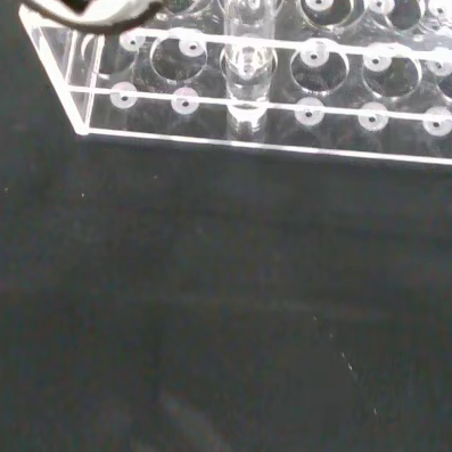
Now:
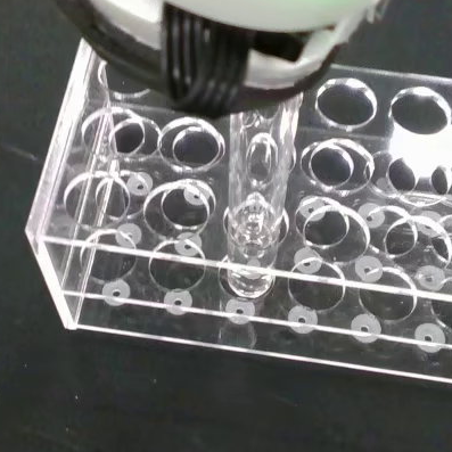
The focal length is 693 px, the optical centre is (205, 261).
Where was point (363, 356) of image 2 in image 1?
[370, 145]
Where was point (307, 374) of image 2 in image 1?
[312, 164]
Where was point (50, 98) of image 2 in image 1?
out of view
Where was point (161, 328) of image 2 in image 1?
[169, 128]
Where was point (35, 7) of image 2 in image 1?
out of view
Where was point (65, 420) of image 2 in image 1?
[76, 217]
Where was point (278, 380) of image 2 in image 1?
[282, 172]
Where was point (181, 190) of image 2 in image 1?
out of view
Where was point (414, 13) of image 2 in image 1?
out of view
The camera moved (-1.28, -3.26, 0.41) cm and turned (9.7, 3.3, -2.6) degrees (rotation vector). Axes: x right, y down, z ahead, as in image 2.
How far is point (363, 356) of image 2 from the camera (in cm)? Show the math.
Same point in image 1: (370, 145)
Lens distortion: small
With the camera's turn undone = (370, 145) rotated by (-9.7, -3.3, 2.6) degrees = (329, 271)
Shift in y = 271 - 356 = -85 px
Pixels from centre = 271 - 261 = 10 px
Depth = (focal length * move down - pixels from centre * move ahead) / shift = (693 * (-3.26) - 10 * 0.41) / (-85) = (-2259.18 - 4.1) / (-85) = -2263.28 / (-85) = 26.6 cm
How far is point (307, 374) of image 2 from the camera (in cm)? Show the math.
Same point in image 1: (312, 164)
Lens distortion: small
With the camera's turn undone = (312, 164) rotated by (-9.7, -3.3, 2.6) degrees = (272, 286)
Shift in y = 286 - 374 = -88 px
Pixels from centre = 286 - 261 = 25 px
Depth = (focal length * move down - pixels from centre * move ahead) / shift = (693 * (-3.26) - 25 * 0.41) / (-88) = (-2259.18 - 10.25) / (-88) = -2269.43 / (-88) = 25.8 cm
